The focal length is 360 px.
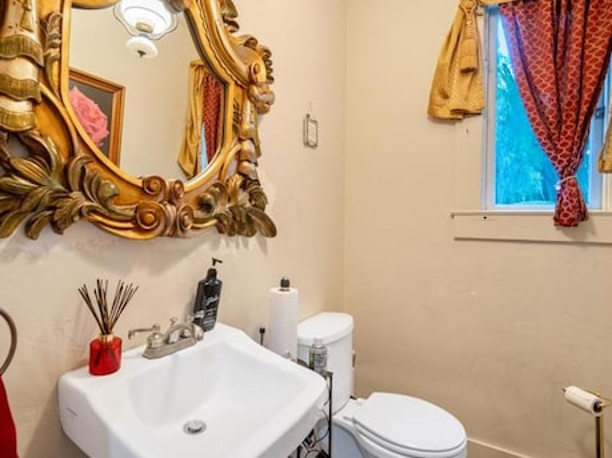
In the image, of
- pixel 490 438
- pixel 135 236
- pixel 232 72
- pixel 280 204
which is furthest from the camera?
pixel 490 438

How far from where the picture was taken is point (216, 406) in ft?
3.28

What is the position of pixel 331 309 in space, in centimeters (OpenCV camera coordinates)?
(13, 44, 198)

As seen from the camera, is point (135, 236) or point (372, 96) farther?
point (372, 96)

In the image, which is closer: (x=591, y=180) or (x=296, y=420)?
(x=296, y=420)

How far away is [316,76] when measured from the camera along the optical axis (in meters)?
1.79

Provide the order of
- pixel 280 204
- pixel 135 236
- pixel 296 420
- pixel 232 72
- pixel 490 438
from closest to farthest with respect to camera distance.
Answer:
pixel 296 420 → pixel 135 236 → pixel 232 72 → pixel 280 204 → pixel 490 438

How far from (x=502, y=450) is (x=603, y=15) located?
1982 millimetres

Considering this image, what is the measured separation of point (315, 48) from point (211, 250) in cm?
120

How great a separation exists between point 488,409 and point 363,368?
627 mm

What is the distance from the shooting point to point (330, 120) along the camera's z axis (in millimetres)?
1930

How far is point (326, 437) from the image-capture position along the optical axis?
154 cm

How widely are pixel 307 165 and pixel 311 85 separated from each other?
15.7 inches

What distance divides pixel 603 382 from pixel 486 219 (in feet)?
2.72

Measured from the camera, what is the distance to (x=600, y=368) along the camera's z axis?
1.62 meters

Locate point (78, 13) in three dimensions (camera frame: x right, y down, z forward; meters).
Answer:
(-0.54, -0.51, 0.80)

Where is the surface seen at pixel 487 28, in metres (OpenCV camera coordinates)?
(0.89, -0.99, 1.80)

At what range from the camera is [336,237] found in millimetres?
2026

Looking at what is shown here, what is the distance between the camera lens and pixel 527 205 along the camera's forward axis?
5.75ft

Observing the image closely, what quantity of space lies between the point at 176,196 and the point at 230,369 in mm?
533

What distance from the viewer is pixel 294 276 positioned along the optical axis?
162 centimetres

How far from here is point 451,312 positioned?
1857mm

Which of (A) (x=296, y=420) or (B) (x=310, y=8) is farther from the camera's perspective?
(B) (x=310, y=8)
